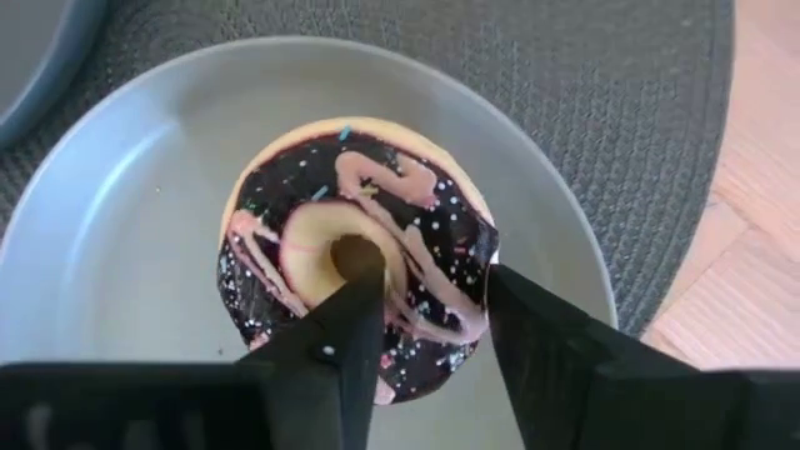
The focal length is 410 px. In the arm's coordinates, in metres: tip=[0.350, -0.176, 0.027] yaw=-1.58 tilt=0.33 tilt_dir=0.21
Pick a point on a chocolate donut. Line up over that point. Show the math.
Chocolate donut: pixel (356, 255)
Spot straight below the gripper: (439, 295)
Gap right in the image: about -0.022 m
Gap up in the image: about 0.011 m
Image right, in the arm's axes = (cos(yaw), sin(yaw)) = (cos(-1.58), sin(-1.58)) = (-0.009, -1.000)
Image up, in the arm's axes = (-sin(yaw), cos(yaw)) = (1.000, -0.009)
Move = gap right * image right + gap up * image up = -0.022 * (-0.009, -1.000) + 0.011 * (1.000, -0.009) = (0.011, 0.022) m
New position = tip + move = (0.350, -0.176) + (0.011, 0.022) = (0.361, -0.154) m
Distance to move = sqrt(0.011^2 + 0.022^2) = 0.025 m
Lined up before moving (within 0.02 m)? 0.025 >= 0.02, so no
